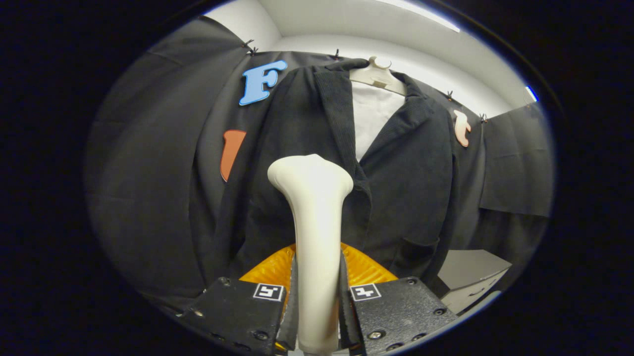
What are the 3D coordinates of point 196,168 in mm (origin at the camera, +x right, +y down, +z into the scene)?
(-652, -71, 643)

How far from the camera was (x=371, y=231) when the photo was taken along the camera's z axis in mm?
217

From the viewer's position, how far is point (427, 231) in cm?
21.7

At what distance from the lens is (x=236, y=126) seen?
66.6 centimetres

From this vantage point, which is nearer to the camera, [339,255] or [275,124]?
[339,255]

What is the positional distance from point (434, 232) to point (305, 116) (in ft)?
1.042

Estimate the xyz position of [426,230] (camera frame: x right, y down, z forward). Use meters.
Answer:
(0.180, 0.098, 0.217)

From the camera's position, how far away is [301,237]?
112mm

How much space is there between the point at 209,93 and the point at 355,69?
74.2 centimetres

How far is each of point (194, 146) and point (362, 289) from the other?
0.866 metres

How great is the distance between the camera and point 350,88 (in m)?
0.246

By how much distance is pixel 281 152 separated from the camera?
23.0 cm

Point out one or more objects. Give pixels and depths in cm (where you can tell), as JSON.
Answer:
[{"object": "pale hanger", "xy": [377, 74]}, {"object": "white panel", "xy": [374, 115], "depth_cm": 24.8}]

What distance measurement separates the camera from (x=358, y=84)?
25.6 cm

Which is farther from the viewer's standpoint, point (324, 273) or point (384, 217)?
point (384, 217)

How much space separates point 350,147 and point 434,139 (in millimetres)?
180

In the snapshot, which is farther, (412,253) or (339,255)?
(412,253)

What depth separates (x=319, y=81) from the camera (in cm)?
22.8
